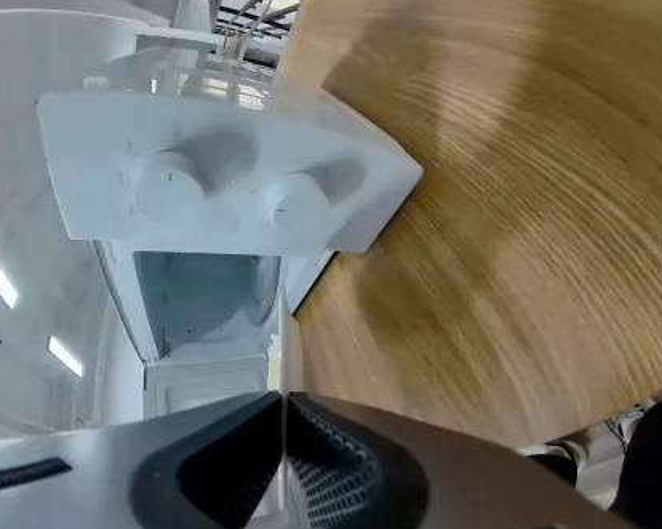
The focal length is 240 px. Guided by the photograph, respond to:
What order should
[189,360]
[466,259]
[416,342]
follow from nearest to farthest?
[466,259] → [416,342] → [189,360]

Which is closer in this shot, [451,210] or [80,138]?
[80,138]

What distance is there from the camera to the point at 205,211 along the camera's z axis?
13.5 centimetres

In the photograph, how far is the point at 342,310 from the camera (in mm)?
287

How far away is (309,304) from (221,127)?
28.3cm

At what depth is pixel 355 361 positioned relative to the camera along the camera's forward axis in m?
0.263

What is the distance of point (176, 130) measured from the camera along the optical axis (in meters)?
0.094

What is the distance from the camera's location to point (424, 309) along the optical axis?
0.639 ft

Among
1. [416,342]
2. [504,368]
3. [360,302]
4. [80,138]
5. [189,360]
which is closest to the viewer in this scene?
[80,138]

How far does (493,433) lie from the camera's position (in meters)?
0.131

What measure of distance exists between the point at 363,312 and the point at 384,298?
0.035 m

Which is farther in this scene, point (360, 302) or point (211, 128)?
point (360, 302)

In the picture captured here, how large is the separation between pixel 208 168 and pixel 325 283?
227mm

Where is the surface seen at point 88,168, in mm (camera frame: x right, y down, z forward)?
(-120, -52, 82)

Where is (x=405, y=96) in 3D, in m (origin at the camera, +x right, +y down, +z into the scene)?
(0.076, -0.161, 0.210)

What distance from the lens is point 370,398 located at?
23.7 centimetres

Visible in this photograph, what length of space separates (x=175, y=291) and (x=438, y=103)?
1.700ft

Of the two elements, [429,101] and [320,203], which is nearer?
[320,203]

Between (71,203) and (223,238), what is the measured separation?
0.100 metres

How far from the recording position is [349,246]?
218 mm

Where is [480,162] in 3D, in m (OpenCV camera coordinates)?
(0.107, -0.072, 0.156)

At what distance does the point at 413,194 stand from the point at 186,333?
0.437 metres

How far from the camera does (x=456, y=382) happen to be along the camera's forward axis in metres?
0.163
